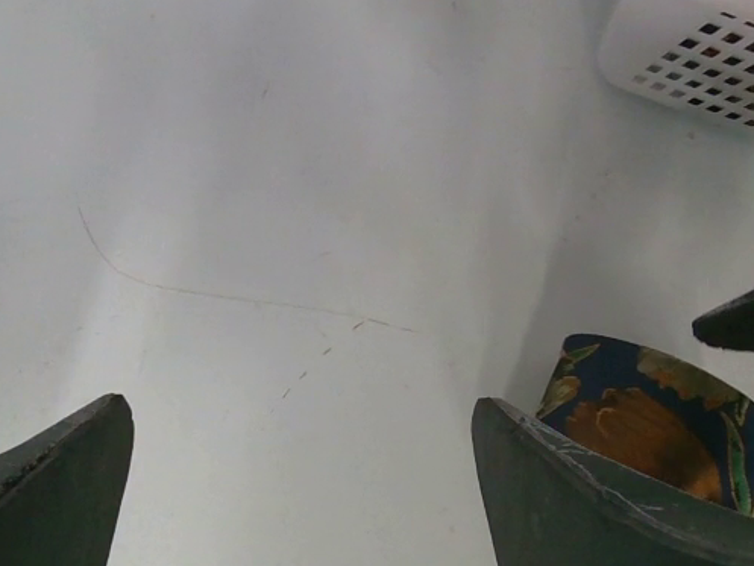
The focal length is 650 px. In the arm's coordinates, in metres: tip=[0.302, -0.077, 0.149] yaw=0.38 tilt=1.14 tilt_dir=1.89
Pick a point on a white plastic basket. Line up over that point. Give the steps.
White plastic basket: at (715, 47)
Where the gripper would land: (262, 458)
Gap right in the image ≈ 0.189 m
Gap up in the image ≈ 0.168 m
Image right, in the arm's axes = (cos(yaw), sin(yaw)) = (cos(0.38), sin(0.38)) = (0.929, 0.371)
Image up, in the arm's axes = (-sin(yaw), cos(yaw)) = (-0.371, 0.929)
Move = gap right × image right + gap up × image up = 0.189 × (0.929, 0.371) + 0.168 × (-0.371, 0.929) = (0.113, 0.226) m
Target = tip + move = (0.302, -0.077) + (0.113, 0.226) = (0.415, 0.149) m
Distance to move = √(0.113² + 0.226²) = 0.253 m
Lined up before the move (within 0.02 m)? 0.253 ≥ 0.02, so no
